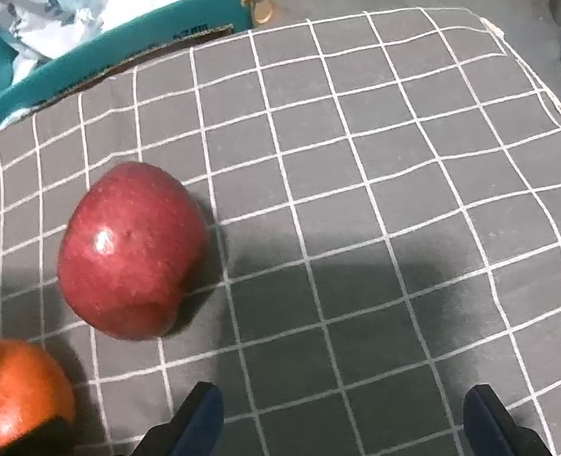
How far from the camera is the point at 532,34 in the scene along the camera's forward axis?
0.832 metres

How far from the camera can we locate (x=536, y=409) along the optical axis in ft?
0.400

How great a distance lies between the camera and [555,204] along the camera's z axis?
0.154 m

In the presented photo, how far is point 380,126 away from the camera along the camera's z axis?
0.671 feet

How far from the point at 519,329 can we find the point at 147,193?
167 millimetres

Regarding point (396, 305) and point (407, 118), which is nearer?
point (396, 305)

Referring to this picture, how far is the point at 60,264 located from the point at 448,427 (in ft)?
0.572

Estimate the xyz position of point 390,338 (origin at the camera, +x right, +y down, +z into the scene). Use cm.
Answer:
(4.7, 4.8, 15.6)

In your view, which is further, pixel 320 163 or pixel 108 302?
pixel 320 163

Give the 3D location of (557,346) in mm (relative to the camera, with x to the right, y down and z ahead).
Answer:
(123, 49, 130)

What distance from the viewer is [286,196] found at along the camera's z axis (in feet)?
0.651

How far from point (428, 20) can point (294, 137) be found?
12.9 centimetres

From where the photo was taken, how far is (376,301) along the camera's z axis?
0.165 m

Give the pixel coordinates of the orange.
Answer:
(12,393)

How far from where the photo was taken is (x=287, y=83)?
8.79 inches

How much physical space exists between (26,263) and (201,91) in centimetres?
15.4

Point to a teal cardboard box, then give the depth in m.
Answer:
[114, 54], 0.351 m

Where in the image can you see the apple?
(132, 251)

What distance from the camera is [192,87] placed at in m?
0.228

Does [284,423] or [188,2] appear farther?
[188,2]
